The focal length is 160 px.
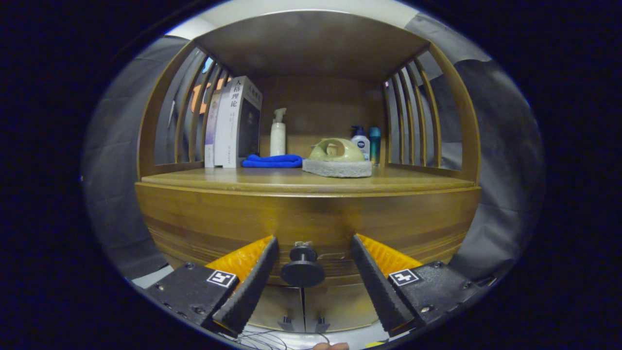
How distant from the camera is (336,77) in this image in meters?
0.452

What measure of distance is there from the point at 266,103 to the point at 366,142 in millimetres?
361

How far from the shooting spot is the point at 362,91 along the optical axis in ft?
1.514

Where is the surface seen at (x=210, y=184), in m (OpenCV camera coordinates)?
(-0.108, 0.009, 0.134)

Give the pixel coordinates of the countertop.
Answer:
(272,181)

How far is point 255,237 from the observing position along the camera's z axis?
137 millimetres

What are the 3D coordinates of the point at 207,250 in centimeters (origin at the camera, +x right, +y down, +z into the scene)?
(-13.5, 10.5, 13.7)

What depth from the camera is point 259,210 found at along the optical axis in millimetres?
133

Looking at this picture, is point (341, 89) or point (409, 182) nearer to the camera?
point (409, 182)

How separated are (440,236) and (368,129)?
1.417ft

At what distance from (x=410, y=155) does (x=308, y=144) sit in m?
0.304

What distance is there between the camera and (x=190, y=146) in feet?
0.896

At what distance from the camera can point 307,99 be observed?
0.461m

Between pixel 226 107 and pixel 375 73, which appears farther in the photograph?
pixel 375 73

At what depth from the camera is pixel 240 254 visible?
9.9 cm

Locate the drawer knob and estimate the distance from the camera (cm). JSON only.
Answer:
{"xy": [302, 267], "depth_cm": 9.9}

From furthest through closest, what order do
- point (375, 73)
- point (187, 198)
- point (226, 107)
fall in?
point (375, 73), point (226, 107), point (187, 198)

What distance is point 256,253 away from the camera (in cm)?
10.6

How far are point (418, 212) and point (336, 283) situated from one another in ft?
0.447
